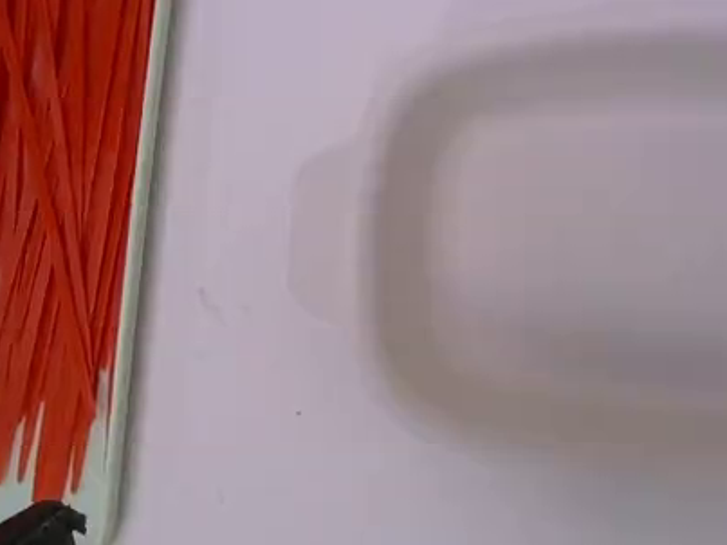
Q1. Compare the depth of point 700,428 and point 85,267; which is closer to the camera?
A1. Closer: point 700,428

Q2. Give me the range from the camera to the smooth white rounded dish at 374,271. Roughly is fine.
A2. 25 cm, roughly.

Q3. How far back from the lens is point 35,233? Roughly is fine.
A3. Around 33 cm.

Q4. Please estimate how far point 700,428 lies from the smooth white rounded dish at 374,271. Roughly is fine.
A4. About 13 cm apart.

